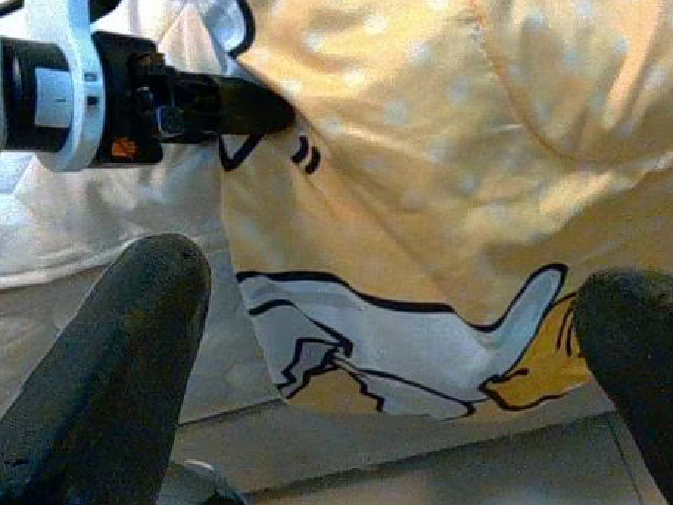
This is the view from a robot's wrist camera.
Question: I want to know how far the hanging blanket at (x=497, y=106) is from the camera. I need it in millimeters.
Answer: ~267 mm

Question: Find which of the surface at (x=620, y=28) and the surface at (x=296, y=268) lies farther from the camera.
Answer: The surface at (x=296, y=268)

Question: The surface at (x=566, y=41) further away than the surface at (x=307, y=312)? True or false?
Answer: False

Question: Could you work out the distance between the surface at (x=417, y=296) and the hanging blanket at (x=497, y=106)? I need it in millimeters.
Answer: ~115 mm

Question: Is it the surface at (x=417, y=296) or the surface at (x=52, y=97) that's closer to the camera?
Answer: The surface at (x=52, y=97)

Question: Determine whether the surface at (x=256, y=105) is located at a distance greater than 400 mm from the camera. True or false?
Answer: False

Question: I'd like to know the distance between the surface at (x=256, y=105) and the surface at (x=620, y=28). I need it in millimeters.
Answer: ~175 mm

